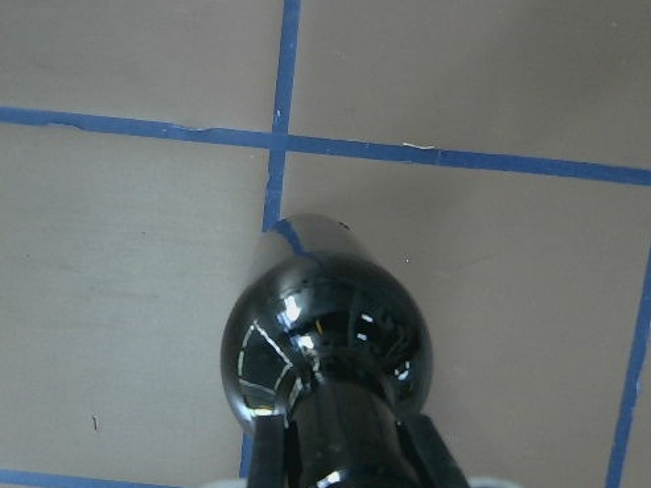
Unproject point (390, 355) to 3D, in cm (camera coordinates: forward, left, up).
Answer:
(20.7, -2.2, -3.7)

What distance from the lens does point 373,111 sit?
0.371m

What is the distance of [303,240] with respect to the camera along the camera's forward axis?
0.910 ft

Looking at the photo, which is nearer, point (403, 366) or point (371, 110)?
point (403, 366)

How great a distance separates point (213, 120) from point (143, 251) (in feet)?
0.307

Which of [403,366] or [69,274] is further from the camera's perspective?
[69,274]

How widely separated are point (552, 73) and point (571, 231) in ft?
0.320

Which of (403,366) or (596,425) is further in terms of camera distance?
(596,425)

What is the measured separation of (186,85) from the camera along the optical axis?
36.6 cm

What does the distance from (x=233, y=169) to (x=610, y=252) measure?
0.241 m

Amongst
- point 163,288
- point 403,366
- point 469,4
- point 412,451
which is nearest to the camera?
point 412,451

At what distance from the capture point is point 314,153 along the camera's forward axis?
0.375 meters

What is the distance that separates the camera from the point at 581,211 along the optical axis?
38.4cm

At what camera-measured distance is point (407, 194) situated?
0.380 m

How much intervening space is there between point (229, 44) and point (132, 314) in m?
0.180

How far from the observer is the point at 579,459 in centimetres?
41.0

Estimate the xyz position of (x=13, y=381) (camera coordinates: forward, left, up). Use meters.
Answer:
(0.394, 0.204, -0.091)

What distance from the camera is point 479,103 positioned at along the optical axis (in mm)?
372

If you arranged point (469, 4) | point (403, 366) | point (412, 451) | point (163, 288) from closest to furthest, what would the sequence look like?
1. point (412, 451)
2. point (403, 366)
3. point (469, 4)
4. point (163, 288)

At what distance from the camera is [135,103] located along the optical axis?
36.7 cm

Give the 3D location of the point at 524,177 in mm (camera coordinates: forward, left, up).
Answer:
(380, -122, 41)

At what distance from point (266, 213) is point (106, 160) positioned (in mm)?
104

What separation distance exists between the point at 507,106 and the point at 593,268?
0.379 ft
